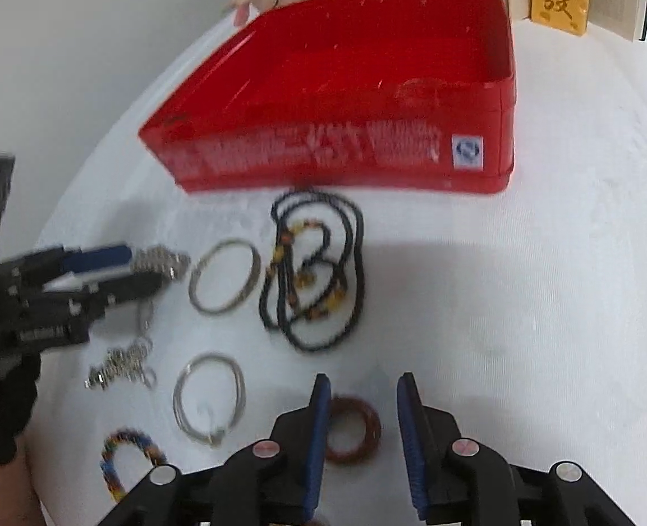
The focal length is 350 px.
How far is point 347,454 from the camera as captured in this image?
0.12m

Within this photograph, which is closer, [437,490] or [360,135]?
[437,490]

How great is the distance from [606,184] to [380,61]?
22.8cm

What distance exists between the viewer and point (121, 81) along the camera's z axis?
74.5cm

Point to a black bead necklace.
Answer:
(318, 278)

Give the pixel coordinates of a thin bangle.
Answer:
(209, 398)

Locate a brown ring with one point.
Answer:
[354,428]

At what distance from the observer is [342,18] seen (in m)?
0.30

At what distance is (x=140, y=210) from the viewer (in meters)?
0.29

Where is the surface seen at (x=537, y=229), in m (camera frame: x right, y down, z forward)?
(0.104, -0.019, 0.146)

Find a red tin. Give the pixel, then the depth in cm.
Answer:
(352, 103), 14.6 cm

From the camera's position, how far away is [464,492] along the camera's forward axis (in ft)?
0.19

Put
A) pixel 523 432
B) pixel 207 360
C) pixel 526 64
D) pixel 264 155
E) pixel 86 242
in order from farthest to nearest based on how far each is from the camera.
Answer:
pixel 86 242 > pixel 526 64 > pixel 264 155 > pixel 207 360 > pixel 523 432

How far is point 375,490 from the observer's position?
0.369 feet

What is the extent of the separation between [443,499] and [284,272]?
140 millimetres

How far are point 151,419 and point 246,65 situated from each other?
1.073ft

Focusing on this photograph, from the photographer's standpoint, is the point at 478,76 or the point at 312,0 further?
the point at 312,0

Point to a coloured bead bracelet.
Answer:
(129, 457)

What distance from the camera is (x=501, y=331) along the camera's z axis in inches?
5.04

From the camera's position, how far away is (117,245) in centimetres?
24.7

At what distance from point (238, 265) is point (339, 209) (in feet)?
0.22

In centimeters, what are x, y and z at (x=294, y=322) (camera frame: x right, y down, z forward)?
(-1.4, 2.9, 16.6)
